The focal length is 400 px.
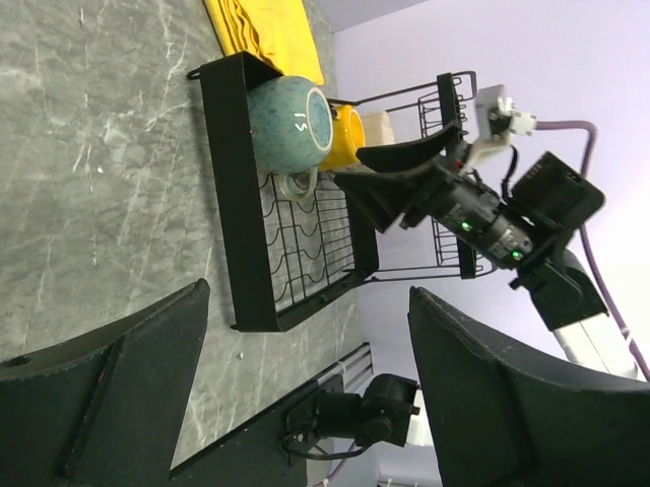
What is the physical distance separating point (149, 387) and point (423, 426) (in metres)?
0.48

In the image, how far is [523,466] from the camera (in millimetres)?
68

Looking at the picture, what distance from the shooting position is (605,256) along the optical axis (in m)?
0.70

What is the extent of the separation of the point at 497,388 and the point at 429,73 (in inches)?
34.11

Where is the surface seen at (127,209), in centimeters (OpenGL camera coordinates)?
(-16.4, 3.0, -33.0)

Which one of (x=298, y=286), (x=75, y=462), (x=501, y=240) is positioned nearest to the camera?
(x=75, y=462)

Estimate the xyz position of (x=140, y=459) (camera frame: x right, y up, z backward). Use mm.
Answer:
(-45, -52, -97)

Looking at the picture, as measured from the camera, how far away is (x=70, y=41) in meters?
0.30

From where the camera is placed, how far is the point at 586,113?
715mm

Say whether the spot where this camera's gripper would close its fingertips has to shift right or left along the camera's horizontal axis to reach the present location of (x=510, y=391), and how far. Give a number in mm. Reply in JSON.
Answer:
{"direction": "right", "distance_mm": 38}

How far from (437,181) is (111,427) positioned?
33.0 cm

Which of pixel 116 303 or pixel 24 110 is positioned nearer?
pixel 24 110

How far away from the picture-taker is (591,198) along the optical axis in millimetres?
375

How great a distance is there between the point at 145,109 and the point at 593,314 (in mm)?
470

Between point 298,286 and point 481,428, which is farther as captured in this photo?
point 298,286

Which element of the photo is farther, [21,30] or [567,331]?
[567,331]

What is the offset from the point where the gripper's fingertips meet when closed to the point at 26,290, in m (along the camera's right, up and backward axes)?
(-0.185, -0.011, -0.103)

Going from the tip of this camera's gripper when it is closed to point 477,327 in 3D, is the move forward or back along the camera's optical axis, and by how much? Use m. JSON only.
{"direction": "back", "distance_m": 0.048}

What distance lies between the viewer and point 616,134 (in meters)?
0.70

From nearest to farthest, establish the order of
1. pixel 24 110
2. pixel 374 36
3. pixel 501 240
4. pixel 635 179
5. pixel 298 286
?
pixel 24 110
pixel 501 240
pixel 298 286
pixel 635 179
pixel 374 36

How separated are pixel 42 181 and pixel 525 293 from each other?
0.76 meters

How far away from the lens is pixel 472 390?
0.281ft

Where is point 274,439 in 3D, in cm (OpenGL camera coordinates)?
(-6.0, -23.9, -48.7)

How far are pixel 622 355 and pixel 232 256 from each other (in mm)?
405

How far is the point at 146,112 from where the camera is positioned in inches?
14.17

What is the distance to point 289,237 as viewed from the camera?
0.54 m

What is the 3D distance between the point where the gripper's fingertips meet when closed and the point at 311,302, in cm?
38.1
